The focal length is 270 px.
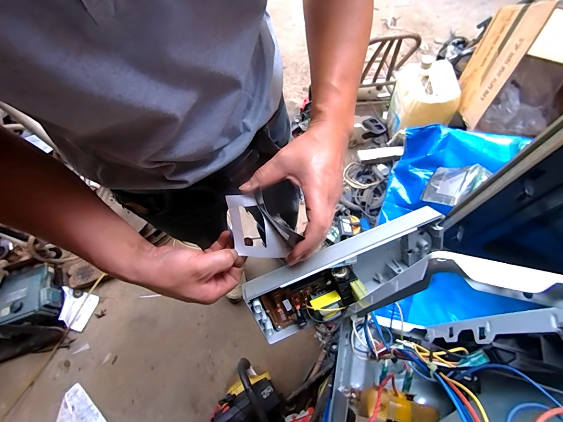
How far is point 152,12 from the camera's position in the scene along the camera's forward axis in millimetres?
212

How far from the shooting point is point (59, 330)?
109.6 cm

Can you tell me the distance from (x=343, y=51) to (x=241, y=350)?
3.650 ft

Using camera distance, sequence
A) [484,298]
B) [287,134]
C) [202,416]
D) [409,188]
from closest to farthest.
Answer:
[484,298]
[409,188]
[287,134]
[202,416]

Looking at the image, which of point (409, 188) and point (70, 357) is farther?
point (70, 357)

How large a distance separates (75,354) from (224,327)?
617 mm

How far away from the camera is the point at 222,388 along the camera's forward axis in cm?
106.8

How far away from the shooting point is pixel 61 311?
3.701 feet

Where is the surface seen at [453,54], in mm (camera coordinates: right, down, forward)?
(888, -807, 1408)

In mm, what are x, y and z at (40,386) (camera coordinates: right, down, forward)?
(-961, 699, 1087)

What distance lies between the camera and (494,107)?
98.0 centimetres

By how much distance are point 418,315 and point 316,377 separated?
83.0 cm

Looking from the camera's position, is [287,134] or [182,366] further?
[182,366]

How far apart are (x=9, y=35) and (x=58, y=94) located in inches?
1.65

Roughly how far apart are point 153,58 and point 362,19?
0.237 m

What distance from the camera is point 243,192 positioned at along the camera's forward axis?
312mm

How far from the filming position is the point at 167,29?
0.744 feet

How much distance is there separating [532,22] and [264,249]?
1.114m

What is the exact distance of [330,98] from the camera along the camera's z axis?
314mm

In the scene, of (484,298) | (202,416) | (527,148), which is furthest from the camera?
(202,416)

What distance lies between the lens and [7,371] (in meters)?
1.141

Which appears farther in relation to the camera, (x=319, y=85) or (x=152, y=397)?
(x=152, y=397)

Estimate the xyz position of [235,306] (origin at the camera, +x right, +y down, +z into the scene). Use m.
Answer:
(-0.201, 0.414, 1.186)
